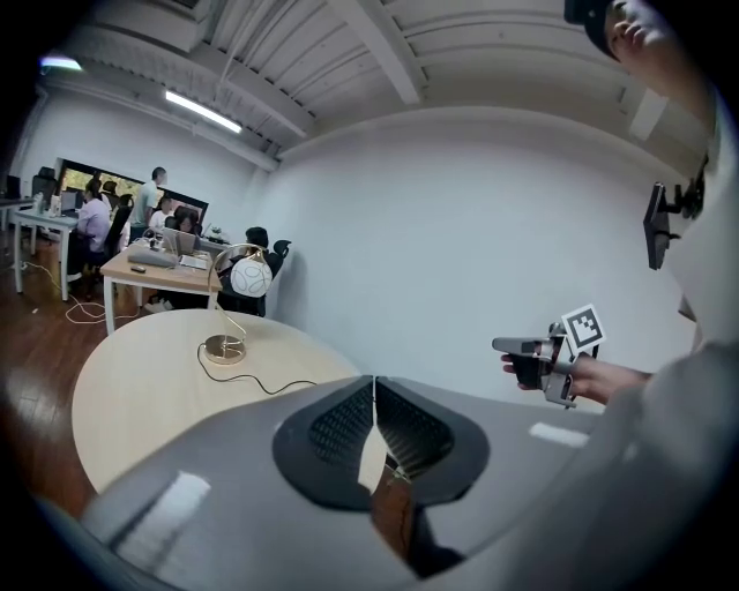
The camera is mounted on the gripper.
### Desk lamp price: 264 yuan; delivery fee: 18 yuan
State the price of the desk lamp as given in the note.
264 yuan

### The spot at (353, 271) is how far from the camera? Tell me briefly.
The depth of the spot at (353, 271) is 1270 mm.

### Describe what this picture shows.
A wide fisheye view from a gripper shows a round table with a gold lamp, a person wearing a device with a black-and-white marker near their hand, and people working at desks in the background of an office.

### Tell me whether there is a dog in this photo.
No, there isn't.

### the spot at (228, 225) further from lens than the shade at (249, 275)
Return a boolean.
True

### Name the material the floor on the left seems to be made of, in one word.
Wood

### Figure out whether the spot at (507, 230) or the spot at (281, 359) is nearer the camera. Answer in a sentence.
Of the spot at (281, 359) and the spot at (507, 230), the camera is closer to the spot at (281, 359).

